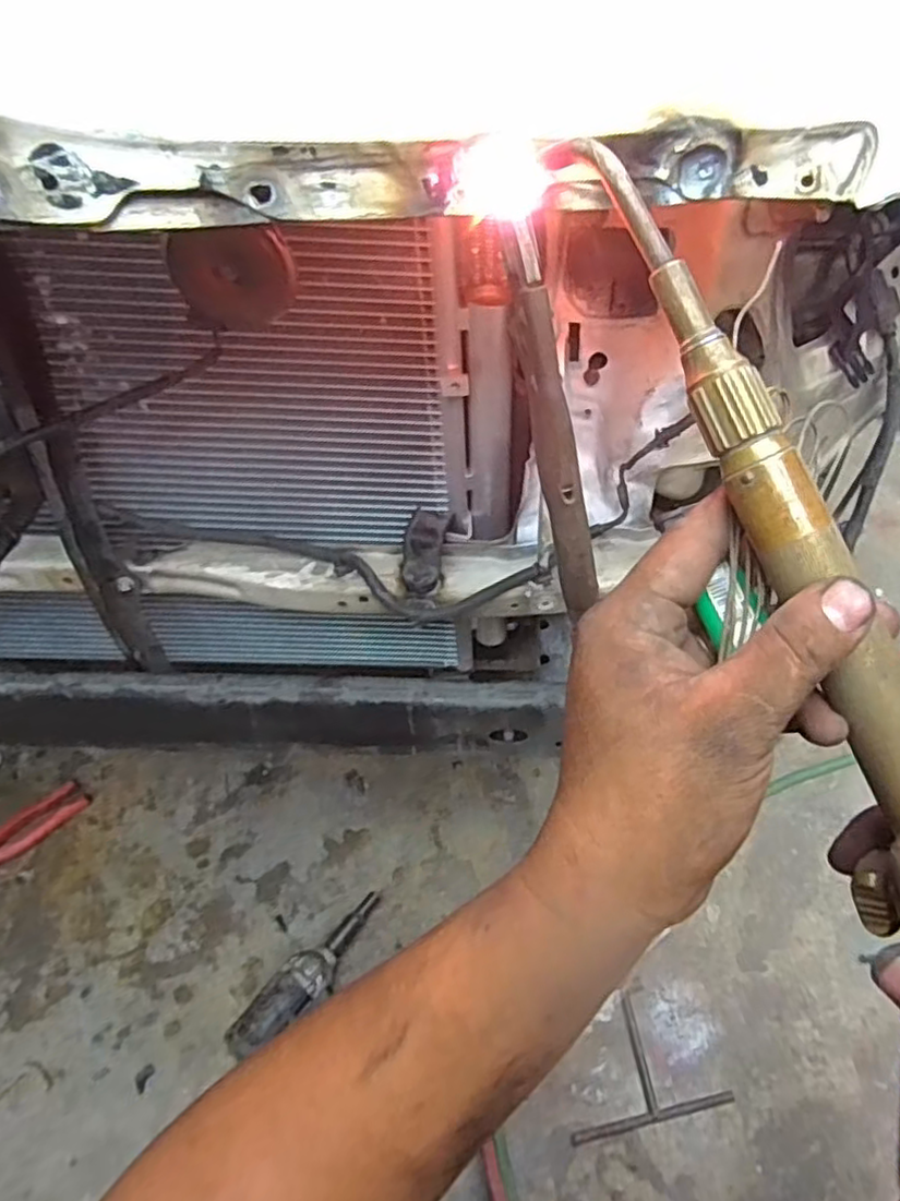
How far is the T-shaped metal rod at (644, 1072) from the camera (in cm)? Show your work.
Endpoints: (571, 1143), (733, 1094)
Actual size ~ 19.4 cm
Size in the image = sqrt((733 - 571)**2 + (1143 - 1094)**2) = 169 px
Focal length ~ 730 px
Depth = focal length * actual size / size in the image = 730 * 19.4 / 169 = 83.8 cm
